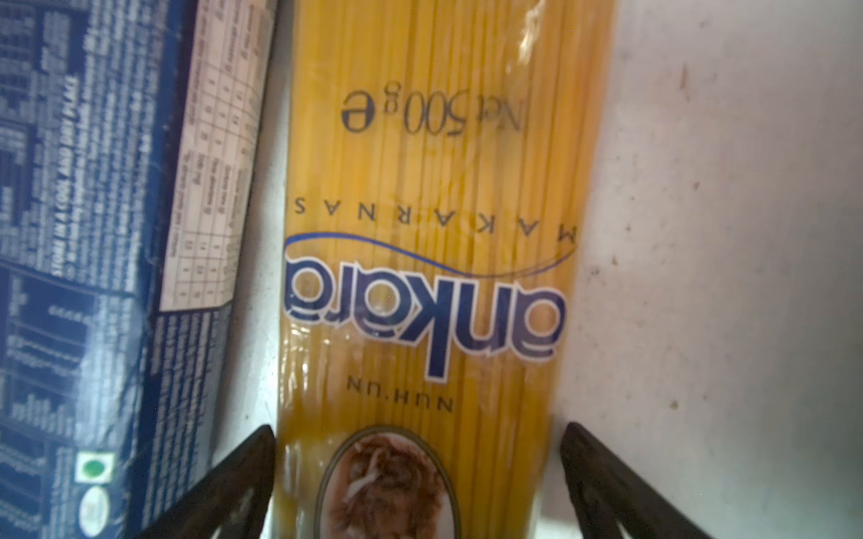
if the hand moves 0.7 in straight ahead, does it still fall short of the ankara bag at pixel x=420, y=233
no
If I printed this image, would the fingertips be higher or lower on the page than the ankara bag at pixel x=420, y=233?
lower
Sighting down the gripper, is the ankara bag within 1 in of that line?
no
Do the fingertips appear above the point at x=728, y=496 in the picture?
yes
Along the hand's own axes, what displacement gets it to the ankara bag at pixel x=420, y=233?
0.1 in right, 2.4 in up, 0.3 in forward
